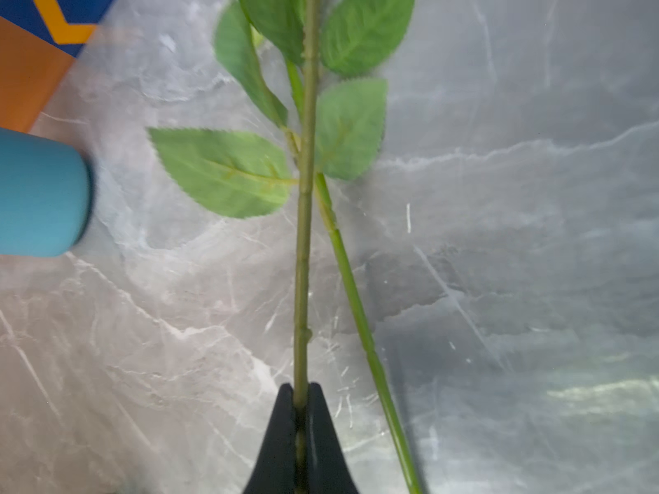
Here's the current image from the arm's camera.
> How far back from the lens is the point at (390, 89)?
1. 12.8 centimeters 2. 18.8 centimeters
1
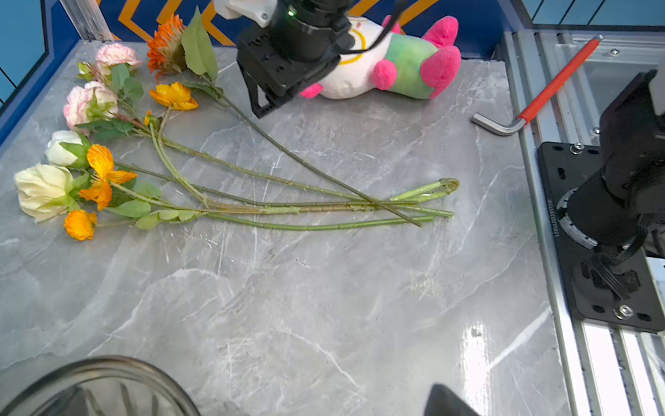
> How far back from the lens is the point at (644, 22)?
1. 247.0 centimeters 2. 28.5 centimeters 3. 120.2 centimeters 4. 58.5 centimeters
4
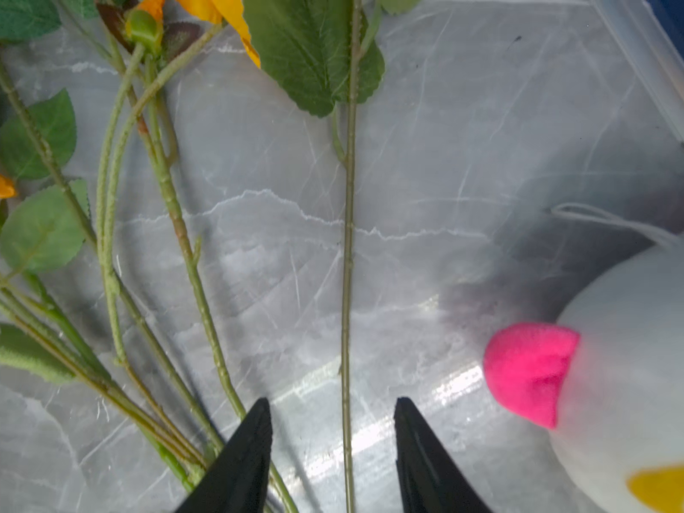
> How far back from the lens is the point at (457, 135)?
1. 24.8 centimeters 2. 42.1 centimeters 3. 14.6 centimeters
3
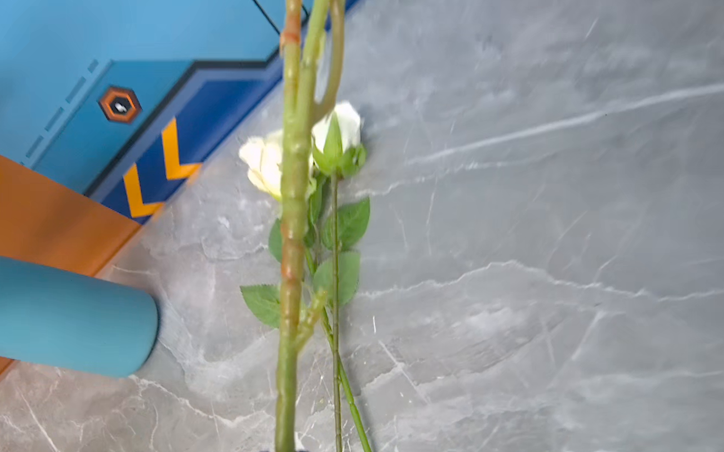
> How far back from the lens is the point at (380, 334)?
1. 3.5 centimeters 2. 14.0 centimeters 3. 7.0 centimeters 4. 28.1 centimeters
4
